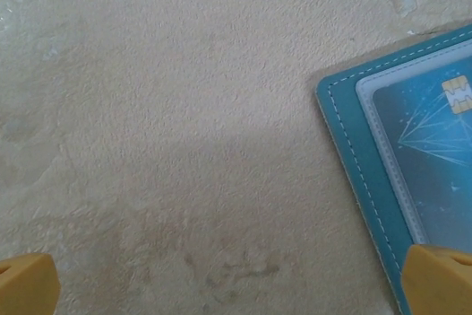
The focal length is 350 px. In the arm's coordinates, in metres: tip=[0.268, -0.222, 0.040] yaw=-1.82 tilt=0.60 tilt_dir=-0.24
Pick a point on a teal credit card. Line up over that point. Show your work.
Teal credit card: pixel (418, 118)
Where the gripper would land: (226, 248)
Gap right in the image: about 0.061 m
Gap up in the image: about 0.041 m
Image right, in the arm's axes = (cos(yaw), sin(yaw)) = (cos(-1.82), sin(-1.82)) = (-0.247, -0.969)
Image up, in the arm's axes = (-sin(yaw), cos(yaw)) = (0.969, -0.247)
Move = gap right * image right + gap up * image up = 0.061 * (-0.247, -0.969) + 0.041 * (0.969, -0.247) = (0.025, -0.069) m
Goal = tip + move = (0.268, -0.222) + (0.025, -0.069) = (0.293, -0.291) m
Distance to move = sqrt(0.025^2 + (-0.069)^2) = 0.073 m
Lined up already (within 0.02 m)? 0.073 >= 0.02, so no
